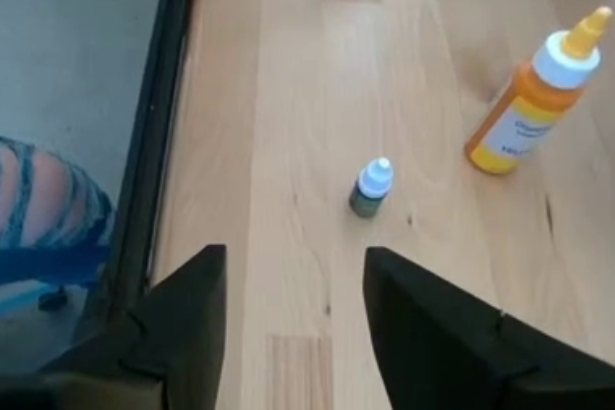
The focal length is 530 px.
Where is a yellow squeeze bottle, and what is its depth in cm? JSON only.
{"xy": [538, 93], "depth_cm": 27.4}
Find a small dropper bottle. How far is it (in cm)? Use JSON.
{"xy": [371, 187], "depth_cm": 28.9}
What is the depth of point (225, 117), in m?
0.351
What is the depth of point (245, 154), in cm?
33.6
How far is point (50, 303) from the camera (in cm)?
107.4
